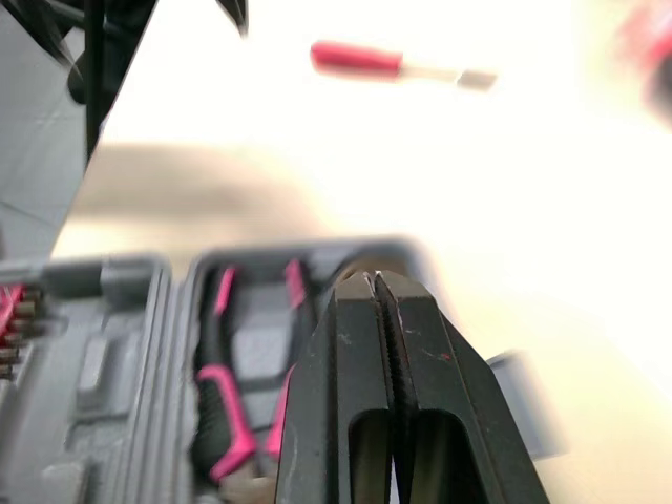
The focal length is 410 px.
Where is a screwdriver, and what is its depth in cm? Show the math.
Position in the image: (328, 55)
Edges: (311, 53), (495, 78)
Span in pixels = √((495 - 311)² + (78 - 53)²) = 186 px
Real span ≈ 17.5 cm
Distance from the camera = focal length × real span / span in pixels = 410 × 17.5 / 186 = 38.6 cm
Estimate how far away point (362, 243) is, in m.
0.222
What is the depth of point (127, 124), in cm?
31.1
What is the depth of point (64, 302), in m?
0.204
